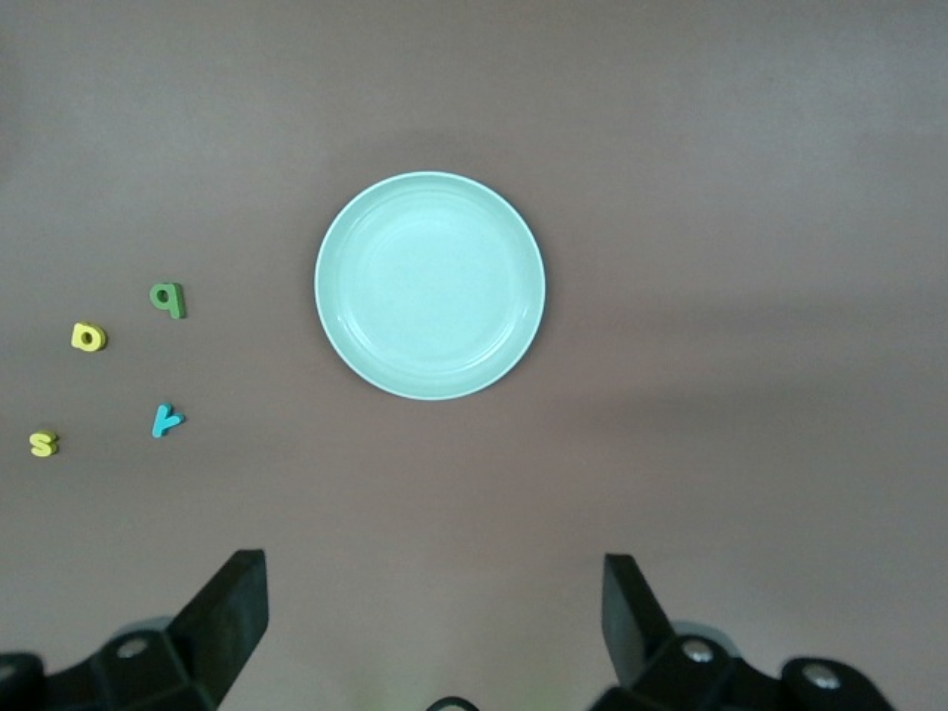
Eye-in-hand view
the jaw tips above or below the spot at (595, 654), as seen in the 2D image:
above
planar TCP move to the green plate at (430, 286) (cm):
3 left, 8 up
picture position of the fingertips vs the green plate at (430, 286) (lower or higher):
lower
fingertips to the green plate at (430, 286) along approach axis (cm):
36
